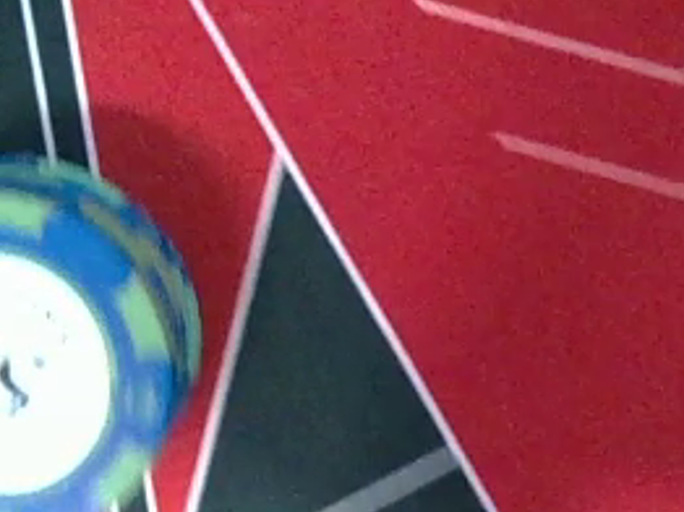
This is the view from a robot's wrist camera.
Question: Guess how far the spot at (492, 351) is from the lens. Tell me briefly.
Answer: 12.4 cm or so.

Question: Guess how far the spot at (471, 194) is from the lens. Tell me briefly.
Answer: 12.3 cm or so.

Question: Guess how far the spot at (413, 359) is from the lens. Tell me briefly.
Answer: 12.5 cm or so.

Question: Guess how far the spot at (372, 508) is from the lens. Tell me briefly.
Answer: 12.8 cm or so.

Question: Guess how far the spot at (306, 163) is from the lens. Tell me briefly.
Answer: 12.6 cm or so.

Question: Guess how far the spot at (181, 48) is from the lens. Tell me briefly.
Answer: 12.7 cm or so.

Question: Let me know the depth of the spot at (633, 333). Tell me briefly.
Answer: I'd say 12.2 cm.

Question: Taking depth into account, what's the distance between the spot at (181, 48) and the spot at (633, 333)? Tell me briefly.
Answer: approx 6.4 cm

